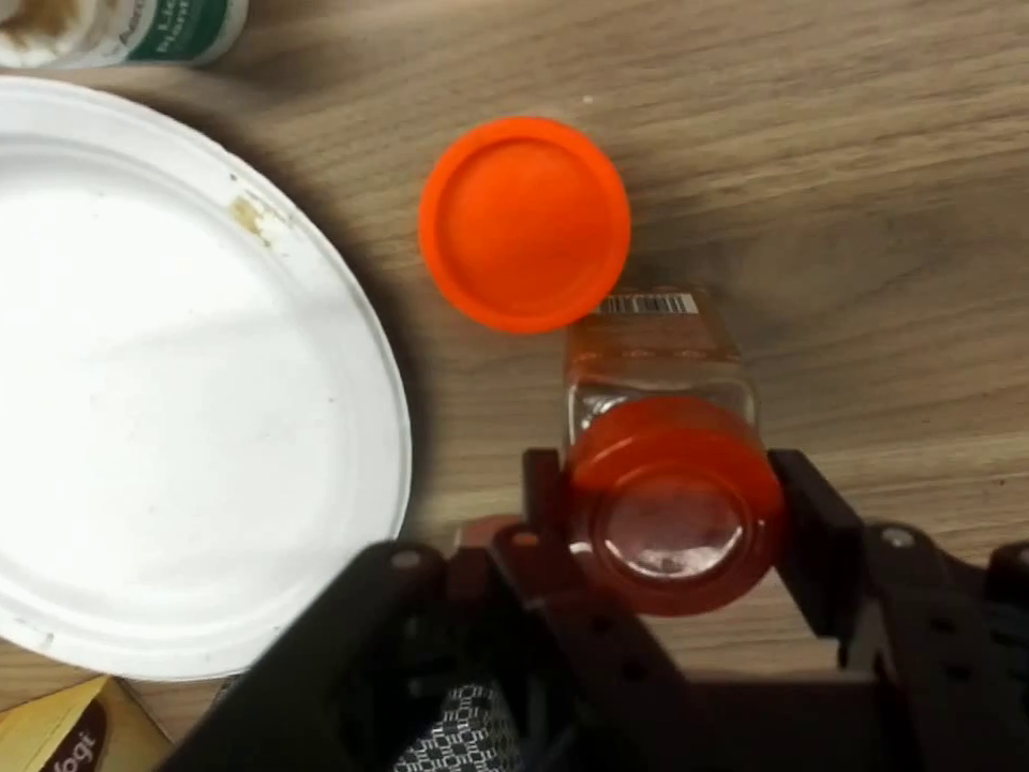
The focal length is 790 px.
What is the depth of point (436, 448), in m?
0.28
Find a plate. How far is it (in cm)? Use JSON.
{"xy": [120, 414], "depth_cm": 28.1}
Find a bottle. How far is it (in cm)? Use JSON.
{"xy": [673, 513], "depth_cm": 15.0}
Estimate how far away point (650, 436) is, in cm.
14.9
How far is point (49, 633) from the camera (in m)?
0.30
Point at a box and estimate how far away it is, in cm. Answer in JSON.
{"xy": [83, 730], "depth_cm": 31.0}
